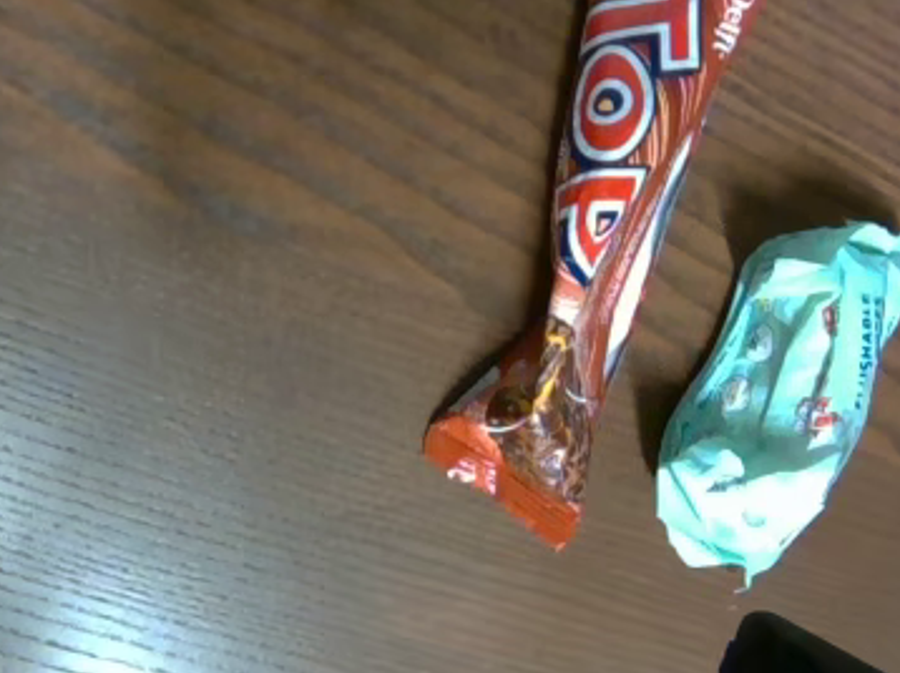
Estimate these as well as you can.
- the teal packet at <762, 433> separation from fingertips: 20 cm
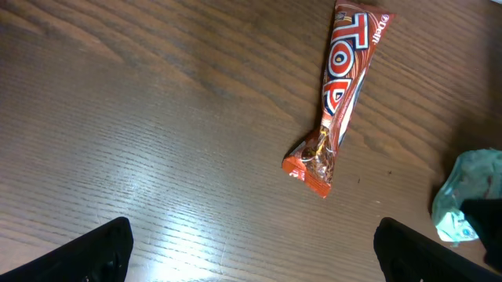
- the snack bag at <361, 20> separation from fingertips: 20 cm
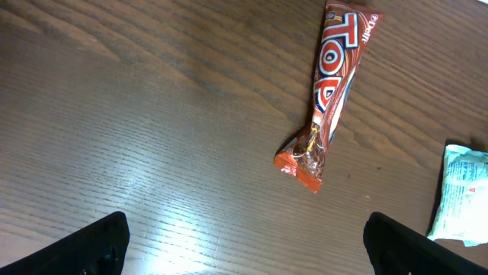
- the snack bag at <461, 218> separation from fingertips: 33 cm
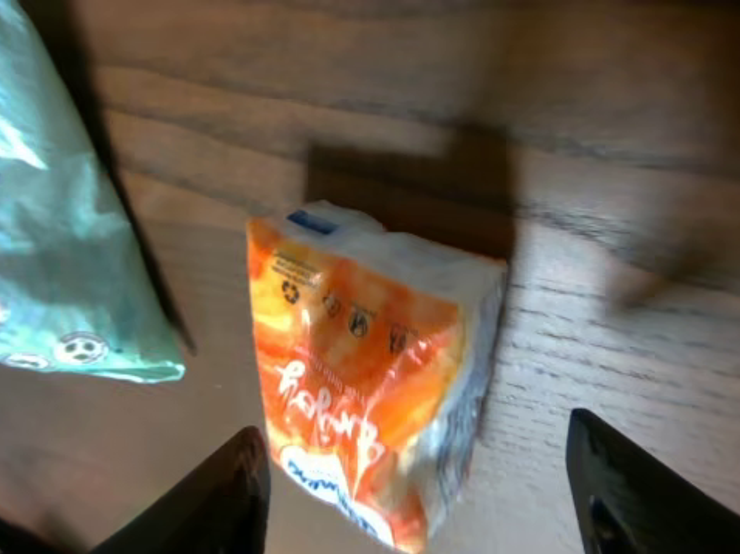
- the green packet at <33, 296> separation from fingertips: 11 cm
